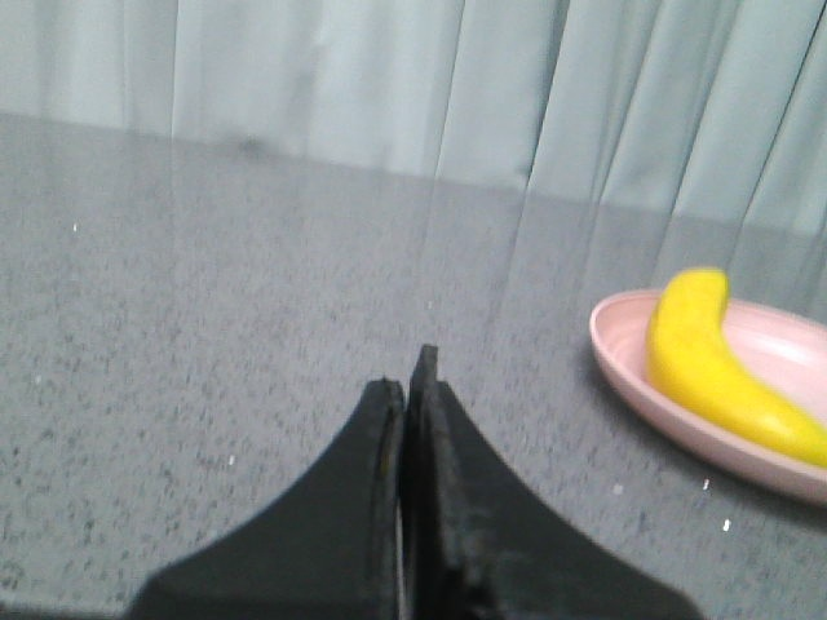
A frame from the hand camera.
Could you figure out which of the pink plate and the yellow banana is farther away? the pink plate
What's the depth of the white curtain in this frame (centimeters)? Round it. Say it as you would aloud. seventy-six centimetres
